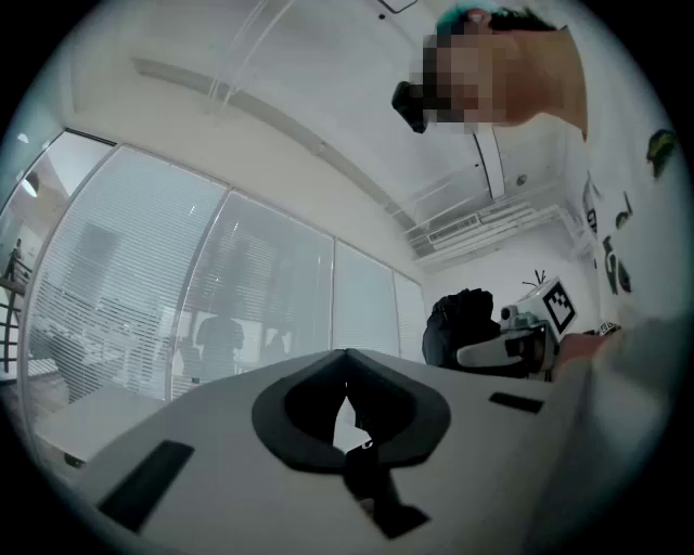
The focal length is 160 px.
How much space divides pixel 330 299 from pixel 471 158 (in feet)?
10.455

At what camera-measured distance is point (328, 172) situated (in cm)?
232.7

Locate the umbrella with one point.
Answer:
(462, 322)

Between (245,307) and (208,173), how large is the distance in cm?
124.5

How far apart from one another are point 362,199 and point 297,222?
65.26 inches

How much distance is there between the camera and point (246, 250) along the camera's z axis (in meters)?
1.182

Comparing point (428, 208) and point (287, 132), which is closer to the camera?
point (287, 132)

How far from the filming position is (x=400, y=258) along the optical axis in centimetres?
318.2

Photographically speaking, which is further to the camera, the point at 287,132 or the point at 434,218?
the point at 434,218

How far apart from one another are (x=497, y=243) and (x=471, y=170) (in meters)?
1.820

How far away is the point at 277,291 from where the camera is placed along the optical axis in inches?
50.21

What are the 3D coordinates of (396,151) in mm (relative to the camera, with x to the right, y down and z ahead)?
(780, -1995, 2156)

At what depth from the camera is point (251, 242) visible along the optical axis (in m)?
1.228

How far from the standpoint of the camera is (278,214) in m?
1.506

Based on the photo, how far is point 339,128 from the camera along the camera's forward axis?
74.29 inches

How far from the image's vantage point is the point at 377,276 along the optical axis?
240.7 centimetres

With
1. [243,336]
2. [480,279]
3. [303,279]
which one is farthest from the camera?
[480,279]

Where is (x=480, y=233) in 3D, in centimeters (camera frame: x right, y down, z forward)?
(288.2, -93.6, 288.6)
